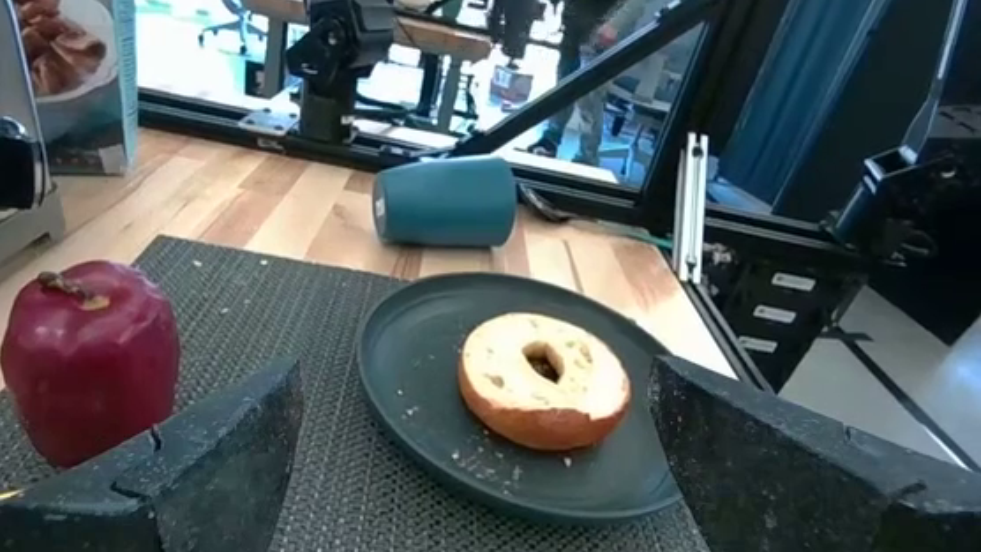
**If someone pokes the left side of the red fruit at pixel (x=92, y=346) from the camera's perspective, does it slide farther or closer with respect to the bagel?**
closer

**If the bagel were nudged slightly to the left in the image, would the gap between it and the red fruit at pixel (x=92, y=346) in the photo shrink?**
yes

**In a depth map from this camera where larger values mean farther, would the bagel have a smaller value than the red fruit at pixel (x=92, y=346)?**
no

**If the camera moved only as far as the red fruit at pixel (x=92, y=346) is away, would it still fall short of the bagel?**
yes

